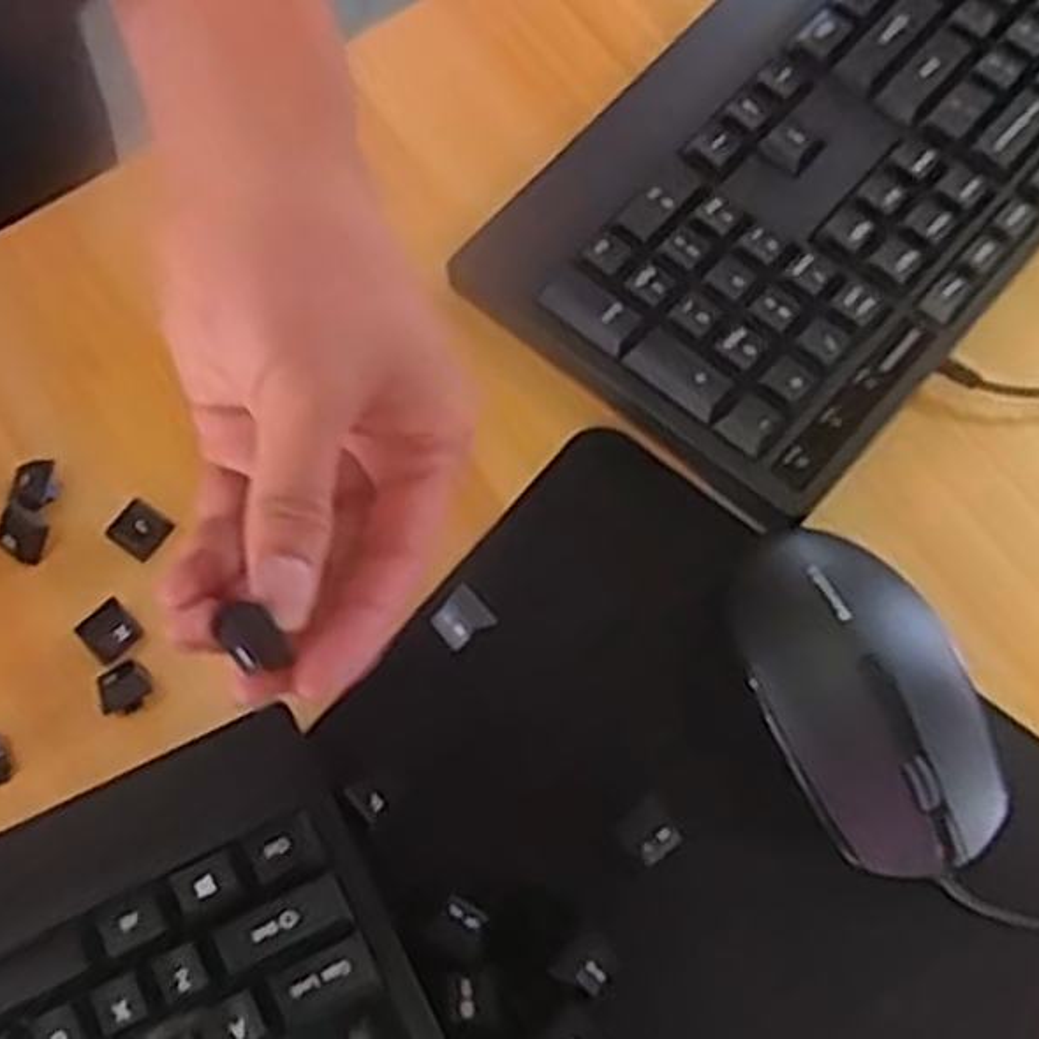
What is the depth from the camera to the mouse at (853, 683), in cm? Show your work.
Edge pixels: (782, 533), (947, 873)
True span across the line of sight ≈ 11.7 cm
Span in the image = sqrt((947 - 782)^2 + (873 - 533)^2) = 378 px
Focal length ≈ 1320 px
Depth = focal length * true span / span in the image = 1320 * 11.7 / 378 = 40.9 cm
